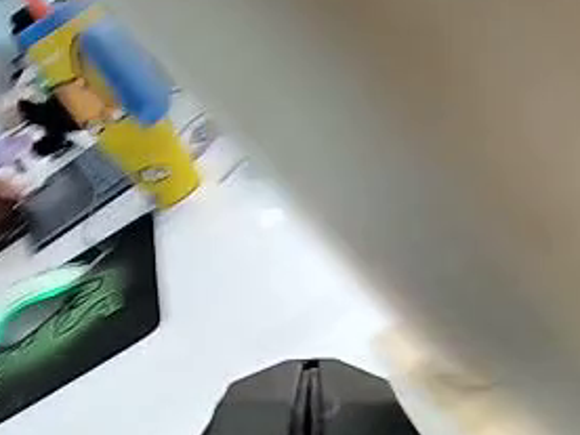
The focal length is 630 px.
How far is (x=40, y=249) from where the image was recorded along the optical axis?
33.86 inches

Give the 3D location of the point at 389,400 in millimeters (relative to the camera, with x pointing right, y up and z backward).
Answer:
(12, -22, -76)

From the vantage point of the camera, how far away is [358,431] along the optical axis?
0.070m

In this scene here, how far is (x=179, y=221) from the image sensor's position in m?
0.679

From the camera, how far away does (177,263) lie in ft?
1.929

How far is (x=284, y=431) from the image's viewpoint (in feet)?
0.234

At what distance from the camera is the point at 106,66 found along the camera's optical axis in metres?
0.651

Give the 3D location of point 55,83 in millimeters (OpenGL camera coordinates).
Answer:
(-232, 129, -672)

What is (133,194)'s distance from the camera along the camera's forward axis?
0.857 meters

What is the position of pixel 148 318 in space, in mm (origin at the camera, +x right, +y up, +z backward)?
(-116, -83, -517)

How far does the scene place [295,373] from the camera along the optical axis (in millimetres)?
86

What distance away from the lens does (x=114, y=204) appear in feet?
2.785
